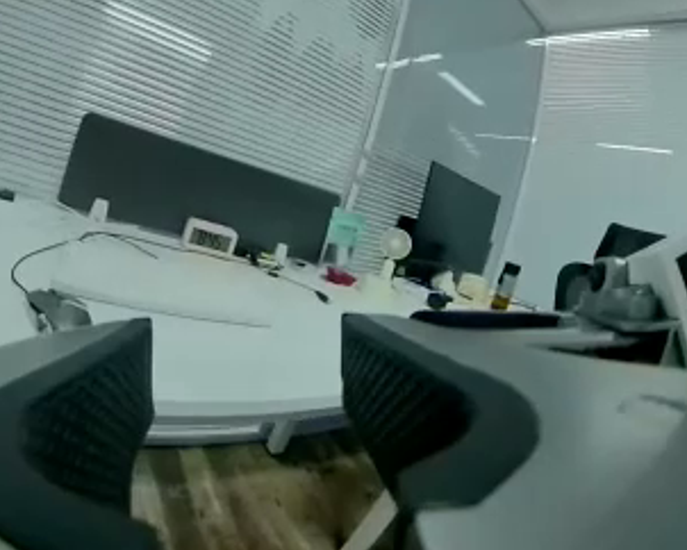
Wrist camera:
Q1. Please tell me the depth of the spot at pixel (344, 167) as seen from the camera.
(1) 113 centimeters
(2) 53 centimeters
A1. 1

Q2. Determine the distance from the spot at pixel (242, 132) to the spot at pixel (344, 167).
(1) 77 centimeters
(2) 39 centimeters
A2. 2

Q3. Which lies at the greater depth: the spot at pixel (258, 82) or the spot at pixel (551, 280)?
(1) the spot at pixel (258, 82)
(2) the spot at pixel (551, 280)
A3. 2

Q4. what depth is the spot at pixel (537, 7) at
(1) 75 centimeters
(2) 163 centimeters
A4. 2

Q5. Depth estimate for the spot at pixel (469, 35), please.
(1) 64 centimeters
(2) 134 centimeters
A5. 2

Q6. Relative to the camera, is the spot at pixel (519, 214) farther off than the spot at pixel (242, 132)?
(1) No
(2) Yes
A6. 2

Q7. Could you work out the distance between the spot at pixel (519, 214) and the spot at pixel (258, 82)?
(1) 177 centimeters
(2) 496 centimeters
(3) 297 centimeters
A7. 1

